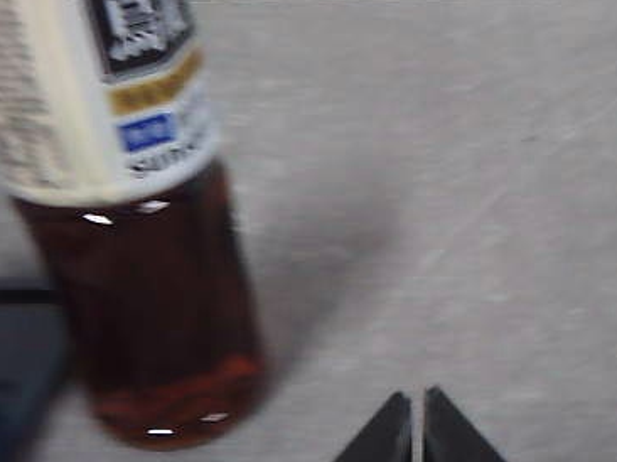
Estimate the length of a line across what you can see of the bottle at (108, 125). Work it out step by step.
Actual span ≈ 5.6 cm
Edges: (0, 168), (203, 88)
Apparent span = sqrt((203 - 0)^2 + (168 - 88)^2) = 218 px
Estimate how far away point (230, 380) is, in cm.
25.7
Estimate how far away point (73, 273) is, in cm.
21.7
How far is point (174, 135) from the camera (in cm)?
20.5
